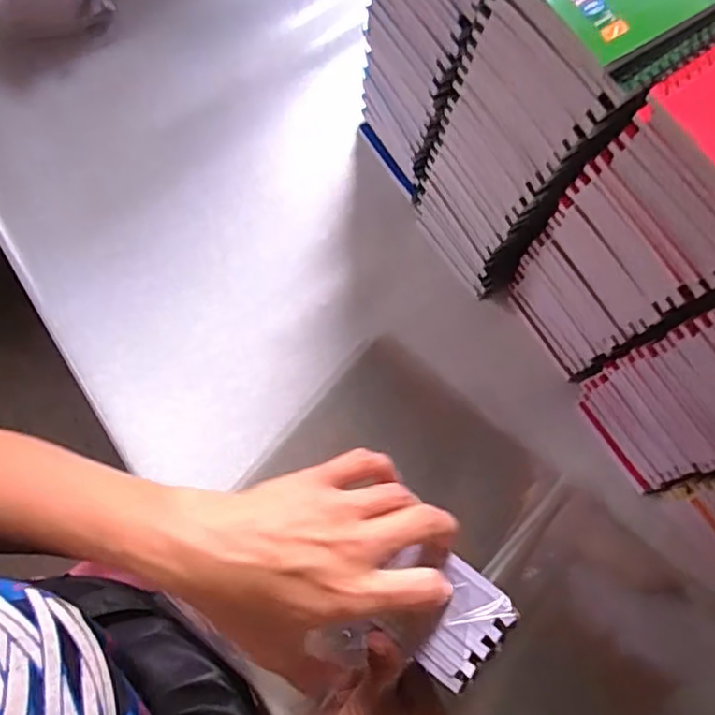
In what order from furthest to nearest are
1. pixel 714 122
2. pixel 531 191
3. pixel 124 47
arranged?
1. pixel 124 47
2. pixel 531 191
3. pixel 714 122

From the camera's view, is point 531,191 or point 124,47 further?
point 124,47

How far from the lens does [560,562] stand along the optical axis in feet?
1.521

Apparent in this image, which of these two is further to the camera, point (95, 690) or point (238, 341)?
point (238, 341)

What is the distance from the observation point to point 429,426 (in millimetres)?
478

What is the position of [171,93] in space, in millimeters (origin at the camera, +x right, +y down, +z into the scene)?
(-163, -223, 549)

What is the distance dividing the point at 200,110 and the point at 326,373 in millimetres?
256

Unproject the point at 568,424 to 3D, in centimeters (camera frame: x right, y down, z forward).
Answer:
(16.0, 5.5, 49.2)

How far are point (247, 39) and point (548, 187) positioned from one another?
0.337 m

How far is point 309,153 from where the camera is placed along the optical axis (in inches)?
21.61

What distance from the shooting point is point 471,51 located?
1.233 ft

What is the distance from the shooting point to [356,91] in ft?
1.819

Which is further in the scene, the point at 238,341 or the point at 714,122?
the point at 238,341

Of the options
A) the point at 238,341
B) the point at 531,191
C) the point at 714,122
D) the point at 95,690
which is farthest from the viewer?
the point at 238,341

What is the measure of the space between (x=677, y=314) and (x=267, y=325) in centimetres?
28.0

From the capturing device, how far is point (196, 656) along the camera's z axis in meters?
0.396

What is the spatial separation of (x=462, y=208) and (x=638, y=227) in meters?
0.149

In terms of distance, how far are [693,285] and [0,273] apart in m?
1.318

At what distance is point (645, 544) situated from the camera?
46.9 cm

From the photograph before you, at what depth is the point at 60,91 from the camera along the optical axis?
1.821 ft

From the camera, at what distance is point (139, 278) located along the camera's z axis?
0.500 metres

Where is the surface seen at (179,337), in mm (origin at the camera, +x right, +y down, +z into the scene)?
(-143, -13, 485)

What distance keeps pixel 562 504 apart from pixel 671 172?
25.5cm
